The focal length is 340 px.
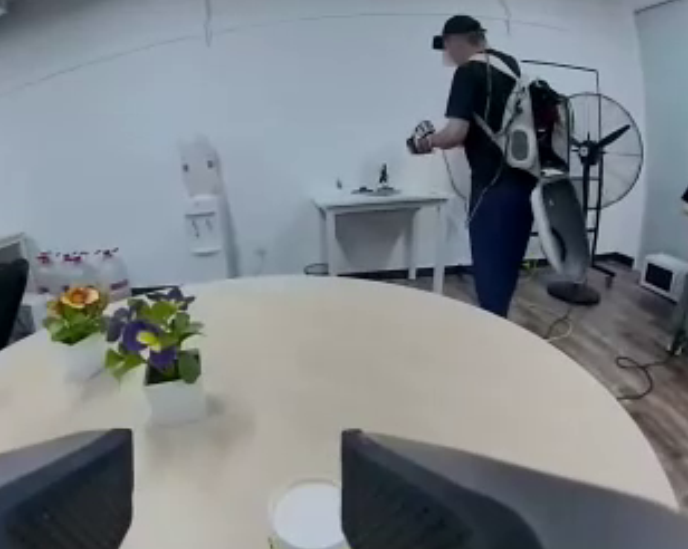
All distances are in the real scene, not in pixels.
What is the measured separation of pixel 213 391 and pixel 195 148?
230.9cm

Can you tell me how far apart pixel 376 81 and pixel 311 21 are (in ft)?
2.214

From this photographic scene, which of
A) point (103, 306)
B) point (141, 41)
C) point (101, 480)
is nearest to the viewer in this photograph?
point (101, 480)

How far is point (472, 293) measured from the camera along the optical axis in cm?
259.5

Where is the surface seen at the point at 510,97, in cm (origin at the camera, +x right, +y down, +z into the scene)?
(71.3, -70.3, 131.4)

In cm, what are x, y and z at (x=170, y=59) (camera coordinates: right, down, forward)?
(-122.6, -169.6, 209.1)

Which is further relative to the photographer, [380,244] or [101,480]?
[380,244]

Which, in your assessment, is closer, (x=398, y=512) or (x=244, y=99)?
(x=398, y=512)

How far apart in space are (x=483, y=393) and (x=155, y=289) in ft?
9.024

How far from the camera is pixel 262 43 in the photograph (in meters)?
2.215

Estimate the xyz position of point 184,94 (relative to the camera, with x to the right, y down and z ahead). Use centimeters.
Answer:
(-114.3, -140.2, 218.9)

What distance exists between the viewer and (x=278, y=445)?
1.075ft

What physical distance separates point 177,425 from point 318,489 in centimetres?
22.6

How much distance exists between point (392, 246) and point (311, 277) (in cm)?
206.8

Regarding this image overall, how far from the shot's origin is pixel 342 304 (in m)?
0.661

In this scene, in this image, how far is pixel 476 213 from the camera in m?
1.539

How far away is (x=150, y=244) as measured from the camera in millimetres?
2431

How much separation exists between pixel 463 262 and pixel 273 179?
1687mm

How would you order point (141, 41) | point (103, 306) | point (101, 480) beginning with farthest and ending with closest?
point (141, 41) > point (103, 306) > point (101, 480)

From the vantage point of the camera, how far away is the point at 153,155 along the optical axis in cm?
225.4

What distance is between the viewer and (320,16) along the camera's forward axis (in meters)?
2.245

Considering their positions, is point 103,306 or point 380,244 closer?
point 103,306

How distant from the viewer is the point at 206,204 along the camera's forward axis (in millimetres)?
2292
